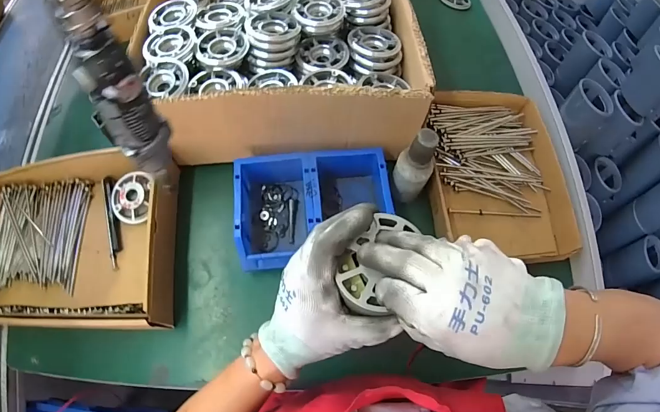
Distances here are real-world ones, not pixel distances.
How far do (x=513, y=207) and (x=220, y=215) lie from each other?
1.567 ft

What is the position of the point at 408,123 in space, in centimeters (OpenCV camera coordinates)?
(11.0, -11.8, 52.6)

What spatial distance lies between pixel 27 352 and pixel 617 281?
119.0cm

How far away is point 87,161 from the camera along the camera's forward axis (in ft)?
1.830

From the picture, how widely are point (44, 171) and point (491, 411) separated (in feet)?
2.378

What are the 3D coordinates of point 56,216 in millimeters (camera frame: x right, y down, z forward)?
(-447, 2, 516)

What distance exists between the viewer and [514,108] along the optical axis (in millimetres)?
646

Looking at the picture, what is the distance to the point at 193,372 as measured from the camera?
0.498 metres

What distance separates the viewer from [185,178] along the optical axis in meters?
0.596

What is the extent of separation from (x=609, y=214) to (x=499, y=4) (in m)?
0.527

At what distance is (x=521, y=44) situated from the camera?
68.5 cm

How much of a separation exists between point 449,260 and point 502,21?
757 millimetres

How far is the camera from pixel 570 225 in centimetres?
54.5

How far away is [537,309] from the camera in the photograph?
8.43 inches

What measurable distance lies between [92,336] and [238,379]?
325 millimetres

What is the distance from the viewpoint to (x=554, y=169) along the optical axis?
58.9cm

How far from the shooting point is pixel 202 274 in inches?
21.52

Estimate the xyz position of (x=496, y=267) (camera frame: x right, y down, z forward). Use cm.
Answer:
(10.6, 3.5, 22.4)
